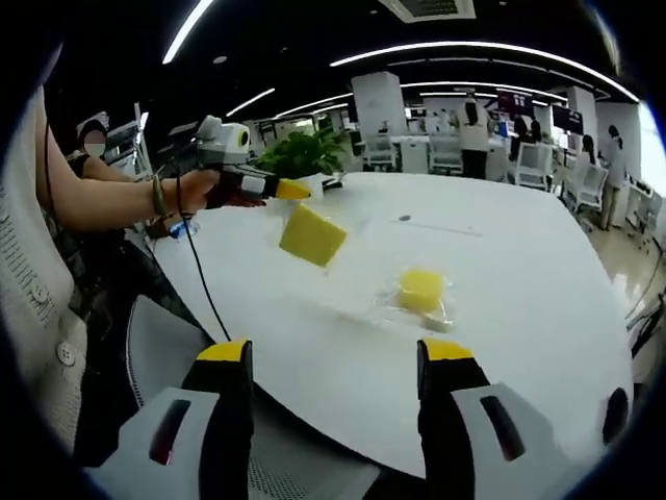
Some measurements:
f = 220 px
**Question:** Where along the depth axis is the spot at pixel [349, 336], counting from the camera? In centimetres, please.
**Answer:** 34 cm, roughly.

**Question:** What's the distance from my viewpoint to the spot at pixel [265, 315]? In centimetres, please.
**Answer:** Approximately 42 cm.

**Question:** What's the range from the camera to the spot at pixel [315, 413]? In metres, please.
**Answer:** Close to 0.23 m.

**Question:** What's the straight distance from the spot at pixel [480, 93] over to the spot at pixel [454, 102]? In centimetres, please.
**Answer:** It's about 89 cm.

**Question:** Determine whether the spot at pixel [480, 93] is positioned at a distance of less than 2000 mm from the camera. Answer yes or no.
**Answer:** No.

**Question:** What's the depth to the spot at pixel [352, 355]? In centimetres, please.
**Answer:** Maybe 31 cm.

